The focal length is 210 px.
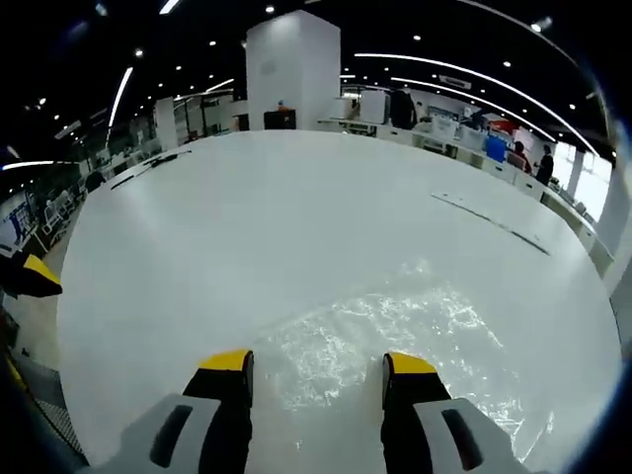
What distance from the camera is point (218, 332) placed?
0.439 ft

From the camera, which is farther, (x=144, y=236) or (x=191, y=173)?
(x=191, y=173)

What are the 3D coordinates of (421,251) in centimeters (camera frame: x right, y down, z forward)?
(11.6, 0.2, 21.2)

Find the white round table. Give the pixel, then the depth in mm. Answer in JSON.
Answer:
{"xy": [257, 207], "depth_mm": 285}

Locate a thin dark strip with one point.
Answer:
(527, 241)

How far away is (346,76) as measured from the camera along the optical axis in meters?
3.781

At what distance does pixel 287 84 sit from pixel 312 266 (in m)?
2.195

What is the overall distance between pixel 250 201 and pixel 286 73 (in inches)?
82.59

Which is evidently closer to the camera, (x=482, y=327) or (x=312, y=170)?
(x=482, y=327)

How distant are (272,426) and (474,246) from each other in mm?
293

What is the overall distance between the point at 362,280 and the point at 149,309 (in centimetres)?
20.0

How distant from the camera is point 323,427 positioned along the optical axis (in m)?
0.086

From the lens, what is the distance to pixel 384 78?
3549 mm

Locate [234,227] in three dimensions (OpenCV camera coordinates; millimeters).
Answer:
(-103, -27, 244)

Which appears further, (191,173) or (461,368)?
(191,173)

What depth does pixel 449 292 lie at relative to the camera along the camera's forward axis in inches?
6.48

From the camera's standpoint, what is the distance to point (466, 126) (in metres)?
1.368

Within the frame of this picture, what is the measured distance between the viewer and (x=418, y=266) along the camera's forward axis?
0.193m

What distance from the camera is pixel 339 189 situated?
0.339 meters

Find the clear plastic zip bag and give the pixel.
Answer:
(395, 341)
